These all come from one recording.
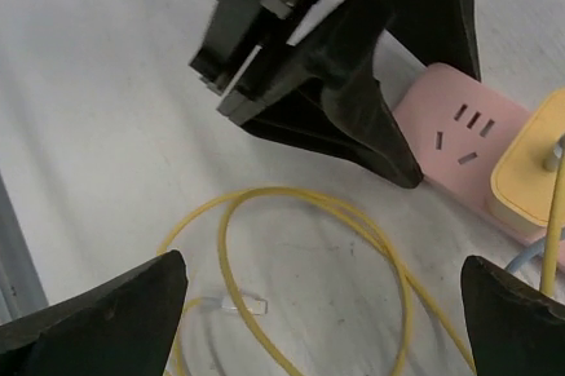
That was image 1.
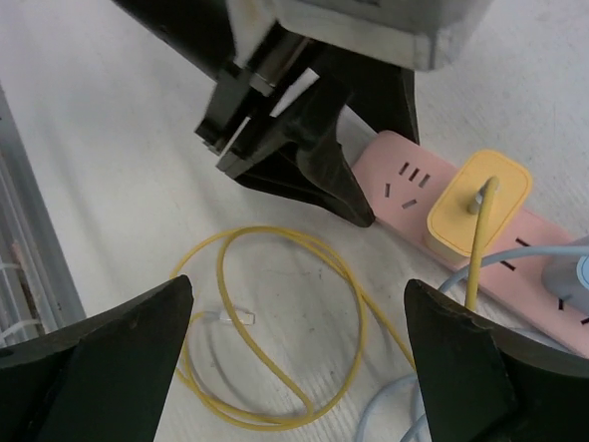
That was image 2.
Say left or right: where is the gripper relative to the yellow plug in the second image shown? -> left
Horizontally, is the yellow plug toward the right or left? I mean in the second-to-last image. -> right
